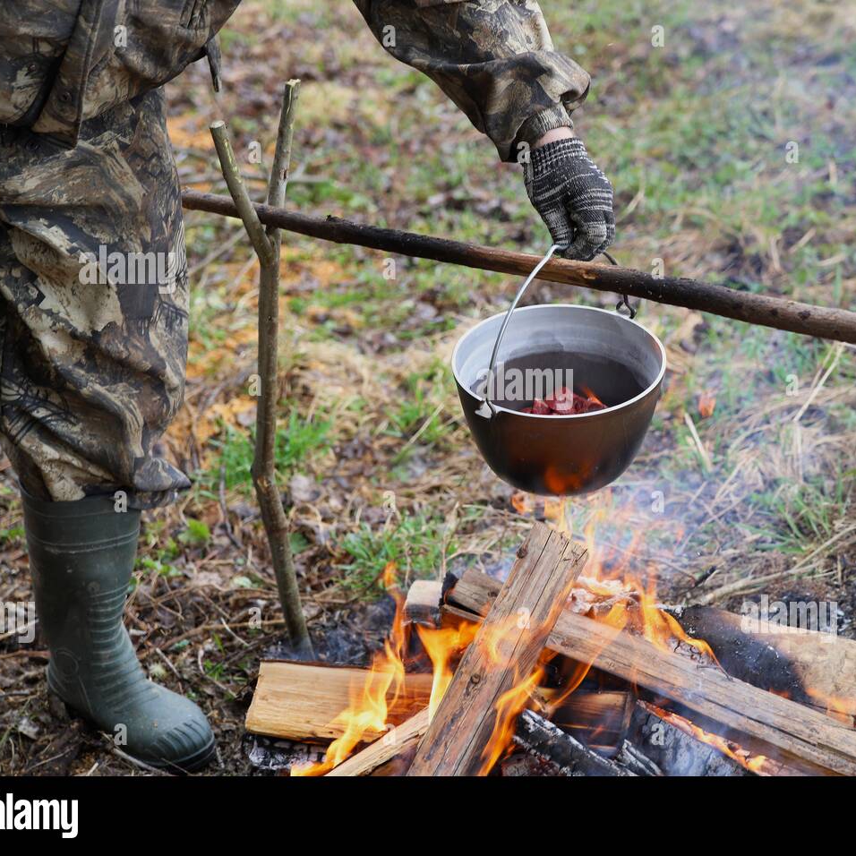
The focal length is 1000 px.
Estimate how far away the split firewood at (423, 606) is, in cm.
312.7
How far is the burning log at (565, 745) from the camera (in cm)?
249.0
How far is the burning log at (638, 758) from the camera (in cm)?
249.8
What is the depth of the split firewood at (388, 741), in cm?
265.2
